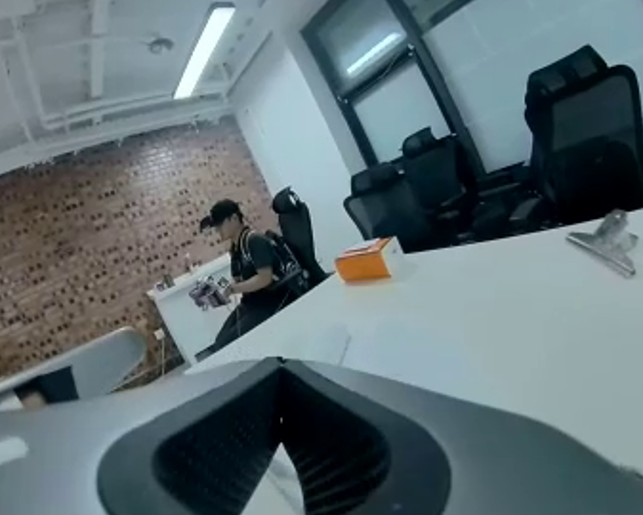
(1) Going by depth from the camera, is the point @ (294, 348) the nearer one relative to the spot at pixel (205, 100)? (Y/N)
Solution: Y.
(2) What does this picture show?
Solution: It is a tilted view across a white table in an office, with a few items on the table, black chairs behind it, and a person in a black cap sitting near a brick wall.
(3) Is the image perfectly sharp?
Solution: No, it is somewhat soft and lacks fine detail.
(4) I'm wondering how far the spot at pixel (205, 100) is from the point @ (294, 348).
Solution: 3.45 m.
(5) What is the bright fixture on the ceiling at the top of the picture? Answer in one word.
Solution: Light
